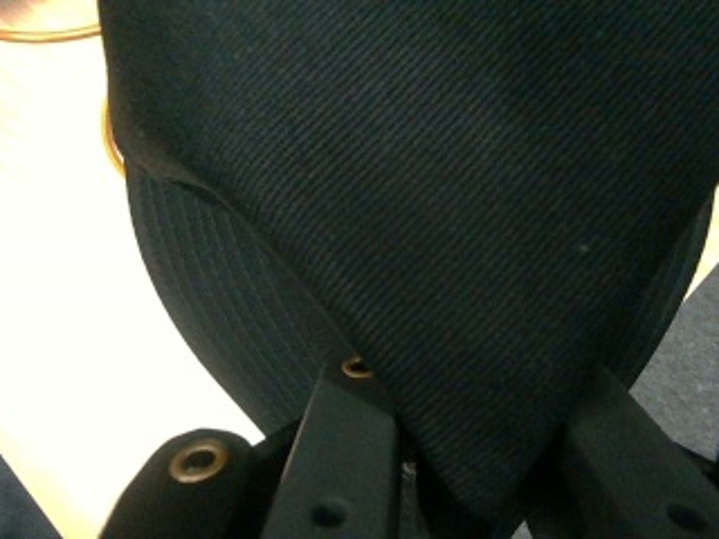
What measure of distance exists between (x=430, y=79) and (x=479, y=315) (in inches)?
1.30

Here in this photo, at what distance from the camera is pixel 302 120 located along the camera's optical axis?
7.1 centimetres

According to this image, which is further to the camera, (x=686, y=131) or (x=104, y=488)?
(x=104, y=488)

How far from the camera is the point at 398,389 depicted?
7.1cm

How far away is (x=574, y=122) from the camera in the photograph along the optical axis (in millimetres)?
62

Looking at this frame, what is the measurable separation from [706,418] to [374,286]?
111.8cm

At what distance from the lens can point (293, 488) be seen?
57 millimetres

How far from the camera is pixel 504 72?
2.50 inches

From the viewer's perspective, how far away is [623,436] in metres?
0.063

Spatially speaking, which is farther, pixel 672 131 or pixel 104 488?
pixel 104 488

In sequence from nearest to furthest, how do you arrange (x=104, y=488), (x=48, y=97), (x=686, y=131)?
(x=686, y=131) < (x=104, y=488) < (x=48, y=97)

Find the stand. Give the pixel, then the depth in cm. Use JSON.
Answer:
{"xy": [14, 28], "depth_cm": 43.6}

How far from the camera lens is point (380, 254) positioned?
70 mm

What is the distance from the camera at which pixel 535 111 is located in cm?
6.3

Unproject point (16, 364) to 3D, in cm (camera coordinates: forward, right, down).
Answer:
(35.9, -24.3, 6.8)

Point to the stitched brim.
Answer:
(216, 293)

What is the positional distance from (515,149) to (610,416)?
4.0 centimetres

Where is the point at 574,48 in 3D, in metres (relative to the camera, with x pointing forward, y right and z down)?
(0.061, 0.028, -0.029)
